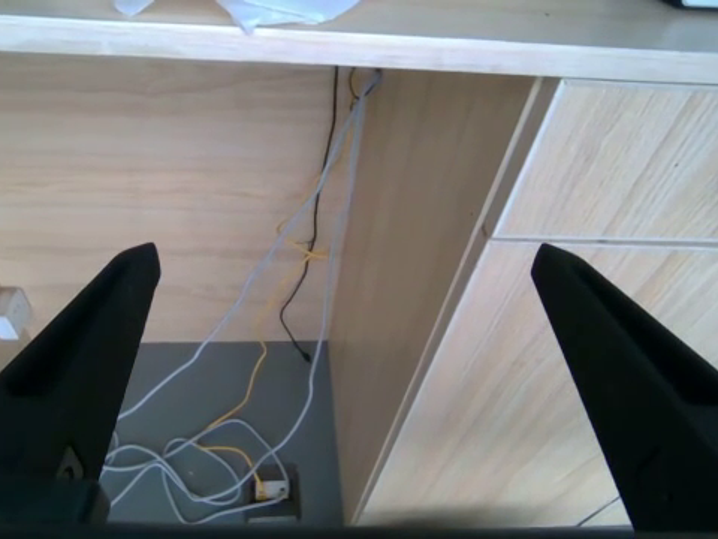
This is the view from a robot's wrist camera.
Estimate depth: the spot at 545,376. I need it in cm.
54.4 cm or so.
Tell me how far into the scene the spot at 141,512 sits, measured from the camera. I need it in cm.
About 92.5 cm.
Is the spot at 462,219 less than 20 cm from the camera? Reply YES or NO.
NO
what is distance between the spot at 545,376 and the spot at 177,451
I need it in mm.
781 mm or so.
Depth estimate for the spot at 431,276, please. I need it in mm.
511 mm from the camera.
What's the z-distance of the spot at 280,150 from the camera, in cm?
82.4 cm, roughly.
